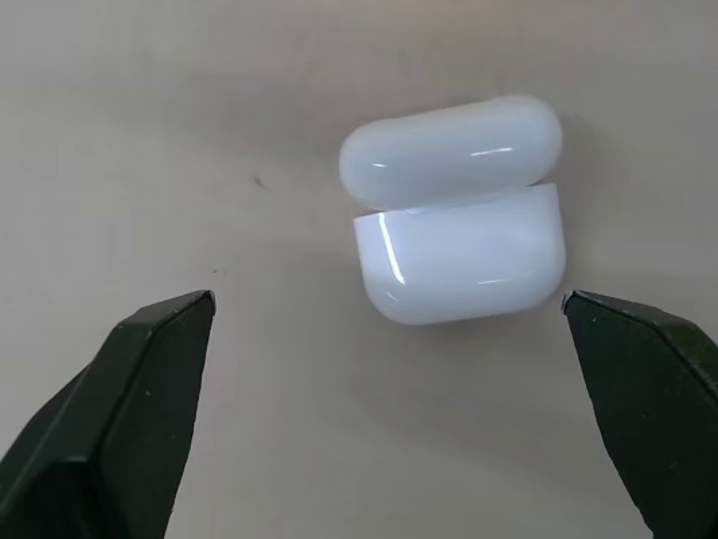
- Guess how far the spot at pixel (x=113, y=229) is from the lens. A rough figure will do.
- 6 inches
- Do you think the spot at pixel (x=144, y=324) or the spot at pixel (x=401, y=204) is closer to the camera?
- the spot at pixel (x=144, y=324)
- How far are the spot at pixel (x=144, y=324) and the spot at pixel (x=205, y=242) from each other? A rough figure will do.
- 3 inches
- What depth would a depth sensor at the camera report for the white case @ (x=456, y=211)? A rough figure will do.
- 5 inches
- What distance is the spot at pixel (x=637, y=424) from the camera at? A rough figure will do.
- 3 inches
